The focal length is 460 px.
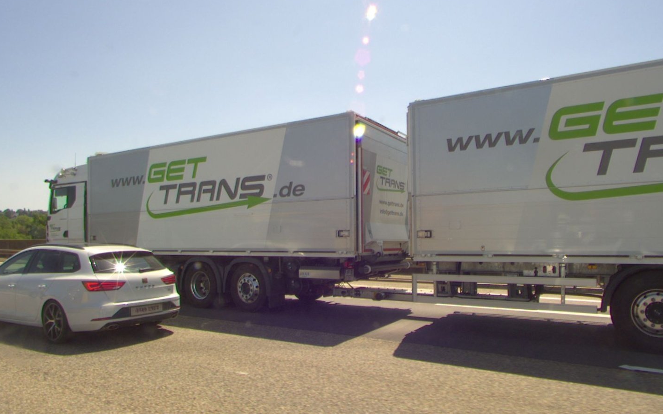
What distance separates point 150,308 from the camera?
6.78m

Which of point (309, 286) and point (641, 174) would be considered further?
point (309, 286)

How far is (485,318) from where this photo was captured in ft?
27.3

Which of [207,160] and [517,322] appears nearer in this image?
[517,322]

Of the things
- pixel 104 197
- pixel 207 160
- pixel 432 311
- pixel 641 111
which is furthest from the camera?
pixel 104 197

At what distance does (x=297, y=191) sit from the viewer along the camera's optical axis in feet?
28.7

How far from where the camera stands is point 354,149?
8138 millimetres

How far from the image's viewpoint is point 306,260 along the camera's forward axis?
9246mm

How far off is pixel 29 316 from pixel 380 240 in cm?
583

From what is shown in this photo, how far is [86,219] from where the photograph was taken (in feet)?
40.7

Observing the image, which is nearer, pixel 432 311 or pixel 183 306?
pixel 183 306

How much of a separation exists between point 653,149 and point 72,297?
26.4ft

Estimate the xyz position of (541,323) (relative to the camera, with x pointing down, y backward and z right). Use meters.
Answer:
(1.98, -7.89, 3.69)

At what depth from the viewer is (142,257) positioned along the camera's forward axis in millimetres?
7208

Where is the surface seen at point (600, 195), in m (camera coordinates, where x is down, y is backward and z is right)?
(-0.14, -6.05, 3.58)

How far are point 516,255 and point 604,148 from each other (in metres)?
1.77

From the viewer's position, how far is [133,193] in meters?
11.4

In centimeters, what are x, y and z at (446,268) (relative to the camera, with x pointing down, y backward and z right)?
(100, -761, 194)

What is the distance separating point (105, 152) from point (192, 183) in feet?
14.3

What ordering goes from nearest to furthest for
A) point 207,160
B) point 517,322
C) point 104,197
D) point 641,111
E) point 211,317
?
1. point 641,111
2. point 517,322
3. point 211,317
4. point 207,160
5. point 104,197

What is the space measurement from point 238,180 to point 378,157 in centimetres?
302

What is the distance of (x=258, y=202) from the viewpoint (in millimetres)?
9251

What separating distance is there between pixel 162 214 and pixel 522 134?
8.02 m
